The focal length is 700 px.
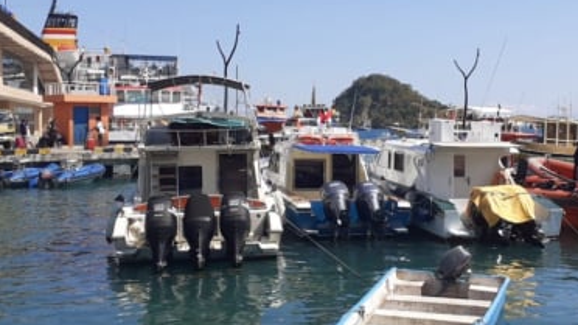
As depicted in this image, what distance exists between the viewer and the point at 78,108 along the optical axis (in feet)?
166

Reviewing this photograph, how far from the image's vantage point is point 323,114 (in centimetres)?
4912

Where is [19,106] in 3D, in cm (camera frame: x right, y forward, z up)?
(-2318, 6155, 485)

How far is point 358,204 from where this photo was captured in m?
20.0

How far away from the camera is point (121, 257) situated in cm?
1589

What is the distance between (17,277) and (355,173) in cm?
1125

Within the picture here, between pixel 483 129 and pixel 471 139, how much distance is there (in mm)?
480

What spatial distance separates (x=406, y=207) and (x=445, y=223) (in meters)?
1.27

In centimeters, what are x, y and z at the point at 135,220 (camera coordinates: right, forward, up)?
(-352, 1638, -132)

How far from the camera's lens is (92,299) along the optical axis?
14000 mm

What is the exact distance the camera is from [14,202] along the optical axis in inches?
1171

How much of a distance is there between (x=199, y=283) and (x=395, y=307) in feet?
18.5

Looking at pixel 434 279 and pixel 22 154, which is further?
pixel 22 154

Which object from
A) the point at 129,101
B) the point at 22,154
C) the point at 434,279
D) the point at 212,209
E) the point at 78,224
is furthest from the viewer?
the point at 129,101

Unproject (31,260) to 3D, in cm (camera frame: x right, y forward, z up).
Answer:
(-640, 1788, -244)

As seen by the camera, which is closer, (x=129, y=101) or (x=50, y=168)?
(x=50, y=168)

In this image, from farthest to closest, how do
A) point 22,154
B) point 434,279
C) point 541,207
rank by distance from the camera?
point 22,154 → point 541,207 → point 434,279

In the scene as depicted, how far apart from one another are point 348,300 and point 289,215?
744 cm

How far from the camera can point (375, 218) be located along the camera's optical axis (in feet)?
64.8

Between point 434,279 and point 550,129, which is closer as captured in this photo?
point 434,279

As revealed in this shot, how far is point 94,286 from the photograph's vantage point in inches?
590

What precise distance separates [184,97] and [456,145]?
1916 inches

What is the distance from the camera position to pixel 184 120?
18.8 m
